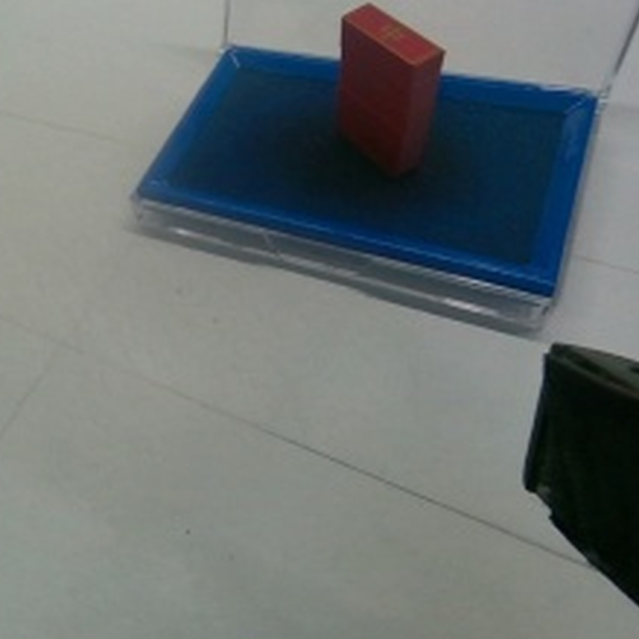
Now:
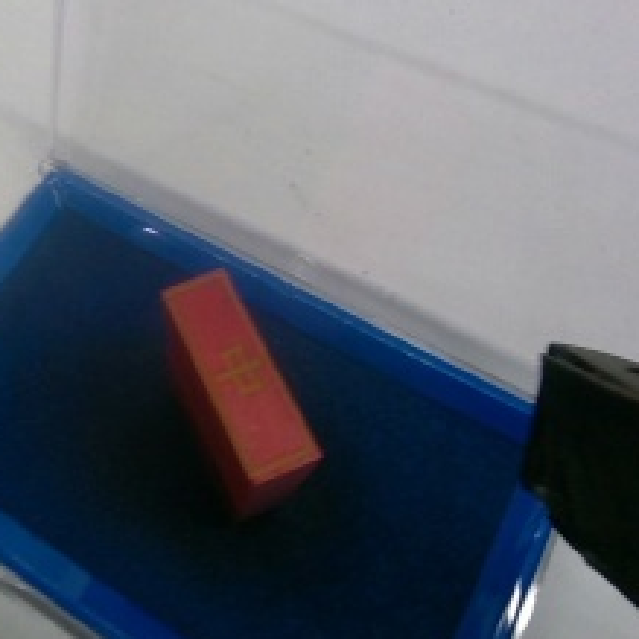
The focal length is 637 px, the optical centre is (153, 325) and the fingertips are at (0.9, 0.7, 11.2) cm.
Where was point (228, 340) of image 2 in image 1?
[383, 23]
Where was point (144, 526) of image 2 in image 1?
[340, 191]
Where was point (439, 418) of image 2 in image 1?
[501, 112]
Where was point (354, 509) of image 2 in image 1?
[464, 160]
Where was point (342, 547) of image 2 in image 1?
[463, 177]
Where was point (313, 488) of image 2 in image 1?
[436, 152]
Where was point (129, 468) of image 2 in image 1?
[321, 169]
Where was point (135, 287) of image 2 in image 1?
[297, 93]
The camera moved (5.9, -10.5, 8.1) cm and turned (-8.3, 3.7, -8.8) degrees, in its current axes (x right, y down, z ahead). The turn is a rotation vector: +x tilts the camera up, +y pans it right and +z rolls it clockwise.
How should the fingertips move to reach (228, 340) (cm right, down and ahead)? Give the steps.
In image 1: (383, 23)
Lens distortion: small
Corrected for the turn = (383, 23) rotated by (8.3, -3.7, 8.8) degrees = (406, -50)
Disparity in y = -50 − 340 = -390 px
Pixels from centre = -50 − 325 = -375 px
Depth = (focal length × move down − pixels from centre × move ahead) ÷ disparity = (637 × (-10.5) − (-375) × 8.1) ÷ (-390) = (-6688.5 − (-3037.5)) ÷ (-390) = -3651 ÷ (-390) = 9.4 cm
Right of the camera = (x − centre x) × depth ÷ focal length = (228 − 153) × 9.4 ÷ 637 = 1.1 cm
Down from the camera = (y − centre y) × depth ÷ focal length = (340 − 325) × 9.4 ÷ 637 = 0.2 cm
Offset = (right, down, depth) − fingertips = (1.1, 0.2, 9.4) − (0.9, 0.7, 11.2) = (0.2, -0.5, -1.8) cm
Between the fingers? yes
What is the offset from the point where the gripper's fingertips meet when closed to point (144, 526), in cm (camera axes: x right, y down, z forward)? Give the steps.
In image 1: (340, 191)
Lens distortion: small
Corrected for the turn = (340, 191) rotated by (8.3, -3.7, 8.8) degrees = (328, 123)
Disparity in y = 123 − 526 = -403 px
Pixels from centre = 123 − 325 = -202 px
Depth = (focal length × move down − pixels from centre × move ahead) ÷ disparity = (637 × (-10.5) − (-202) × 8.1) ÷ (-403) = (-6688.5 − (-1636.2)) ÷ (-403) = -5052.3 ÷ (-403) = 12.5 cm
Right of the camera = (x − centre x) × depth ÷ focal length = (144 − 153) × 12.5 ÷ 637 = -0.2 cm
Down from the camera = (y − centre y) × depth ÷ focal length = (526 − 325) × 12.5 ÷ 637 = 3.9 cm
Offset = (right, down, depth) − fingertips = (-0.2, 3.9, 12.5) − (0.9, 0.7, 11.2) = (-1.1, 3.2, 1.3) cm
Between the fingers? no
